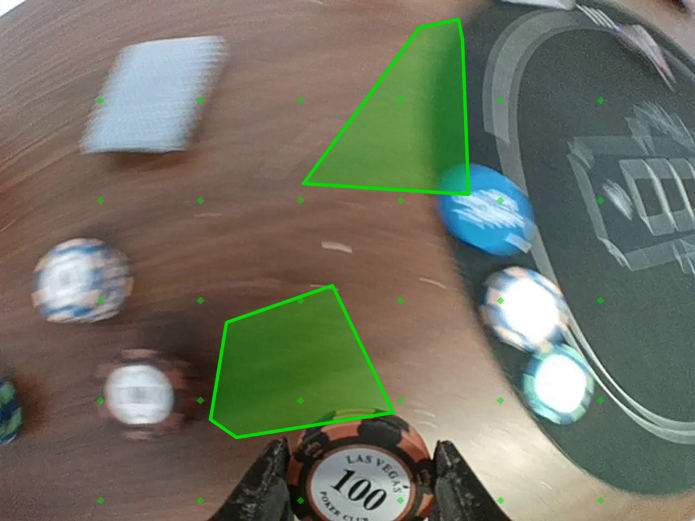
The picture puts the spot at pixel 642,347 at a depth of 181 millimeters.
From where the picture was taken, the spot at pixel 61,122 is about 192 millimeters away.
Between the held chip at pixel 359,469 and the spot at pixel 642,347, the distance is 206 millimeters.
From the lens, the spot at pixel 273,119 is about 199 millimeters away.
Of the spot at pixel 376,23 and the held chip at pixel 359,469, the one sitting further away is the spot at pixel 376,23.
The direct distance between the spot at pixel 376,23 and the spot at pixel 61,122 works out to 243 millimeters.
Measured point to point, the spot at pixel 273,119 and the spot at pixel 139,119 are 81 millimeters apart.
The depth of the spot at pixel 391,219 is 189 millimeters.
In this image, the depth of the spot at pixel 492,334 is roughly 177 millimeters.
